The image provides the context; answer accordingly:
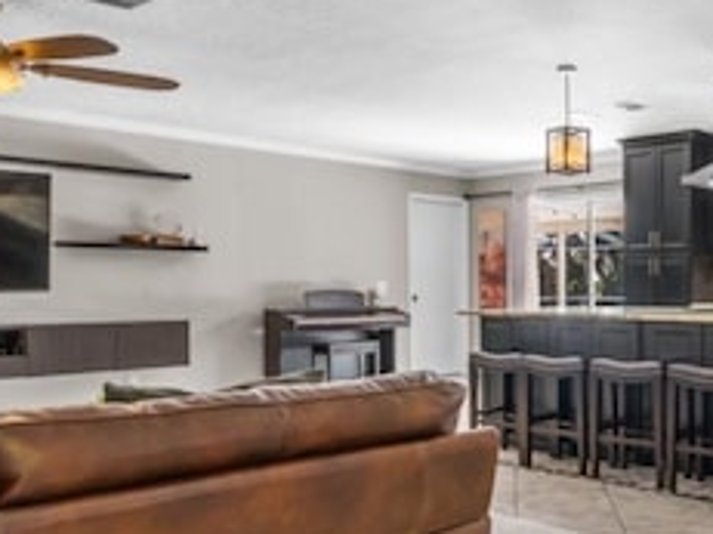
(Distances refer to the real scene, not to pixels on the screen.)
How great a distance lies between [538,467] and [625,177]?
9.88ft

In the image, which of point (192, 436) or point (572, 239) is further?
point (572, 239)

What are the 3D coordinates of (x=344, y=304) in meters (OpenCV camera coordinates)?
(-0.02, 0.33, 8.02)

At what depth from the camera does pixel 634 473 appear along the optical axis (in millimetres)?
4769

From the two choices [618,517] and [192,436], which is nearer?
[192,436]

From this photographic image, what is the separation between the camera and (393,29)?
442 centimetres

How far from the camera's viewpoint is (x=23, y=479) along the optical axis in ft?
6.14

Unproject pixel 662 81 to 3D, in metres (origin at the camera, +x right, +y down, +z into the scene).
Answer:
(1.94, -1.18, 5.10)

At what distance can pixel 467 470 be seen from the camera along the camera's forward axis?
7.71 feet

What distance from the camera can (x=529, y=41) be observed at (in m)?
4.45

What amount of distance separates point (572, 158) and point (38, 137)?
408 centimetres

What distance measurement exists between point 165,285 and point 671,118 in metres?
4.24

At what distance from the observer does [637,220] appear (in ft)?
22.6

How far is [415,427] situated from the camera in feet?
7.65

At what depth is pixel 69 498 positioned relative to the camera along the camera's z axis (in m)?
1.92

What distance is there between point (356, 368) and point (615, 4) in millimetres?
4929

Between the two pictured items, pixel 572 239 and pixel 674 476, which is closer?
pixel 674 476

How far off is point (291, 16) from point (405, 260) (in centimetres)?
489

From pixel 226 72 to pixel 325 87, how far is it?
63cm

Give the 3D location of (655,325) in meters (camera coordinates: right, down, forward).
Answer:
(1.72, 0.34, 4.64)

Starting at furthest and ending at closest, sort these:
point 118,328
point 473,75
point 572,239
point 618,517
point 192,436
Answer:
1. point 572,239
2. point 118,328
3. point 473,75
4. point 618,517
5. point 192,436

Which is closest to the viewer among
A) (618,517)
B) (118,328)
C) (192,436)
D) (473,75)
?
(192,436)

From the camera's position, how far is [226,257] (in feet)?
25.8
